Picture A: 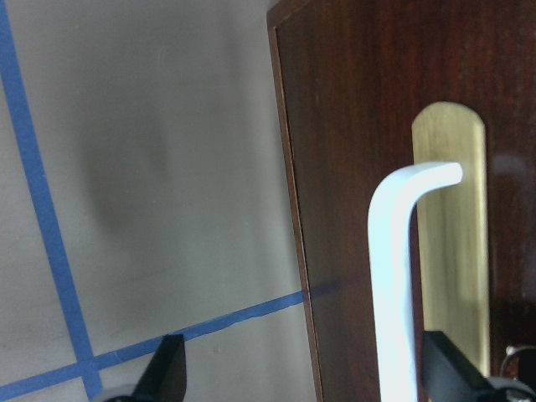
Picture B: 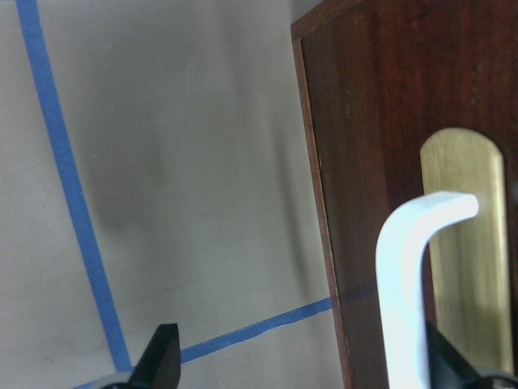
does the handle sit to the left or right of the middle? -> right
